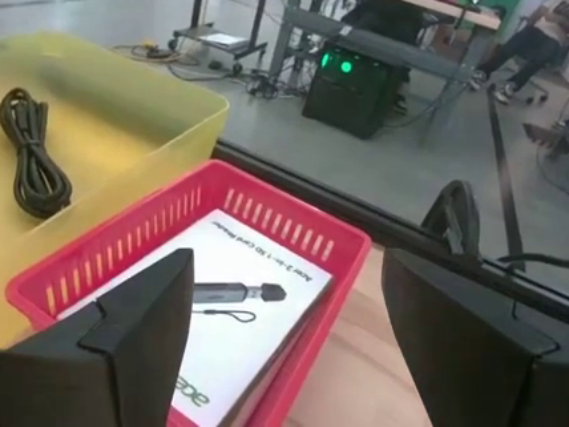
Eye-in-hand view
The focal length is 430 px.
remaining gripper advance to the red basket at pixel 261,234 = 14.0 centimeters
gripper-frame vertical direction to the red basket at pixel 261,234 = down
